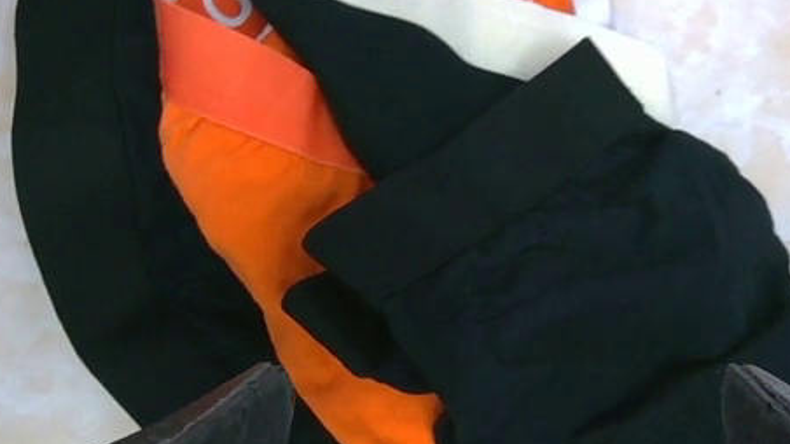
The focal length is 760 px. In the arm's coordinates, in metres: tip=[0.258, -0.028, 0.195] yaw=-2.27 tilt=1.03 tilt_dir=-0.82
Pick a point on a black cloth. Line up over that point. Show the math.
Black cloth: pixel (560, 250)
Going straight down, the gripper lands at: (448, 389)
Gap right in the picture ≈ 0.039 m
Gap up in the picture ≈ 0.047 m
Picture right, in the arm's axes = (cos(yaw), sin(yaw)) = (cos(-2.27), sin(-2.27)) = (-0.644, -0.765)
Picture up, in the arm's axes = (-sin(yaw), cos(yaw)) = (0.765, -0.644)
Move = gap right × picture right + gap up × picture up = 0.039 × (-0.644, -0.765) + 0.047 × (0.765, -0.644) = (0.011, -0.060) m
Goal = tip + move = (0.258, -0.028) + (0.011, -0.060) = (0.269, -0.088) m
Distance to move = √(0.011² + (-0.060)²) = 0.061 m
Lined up before moving (within 0.02 m)? 0.061 ≥ 0.02, so no
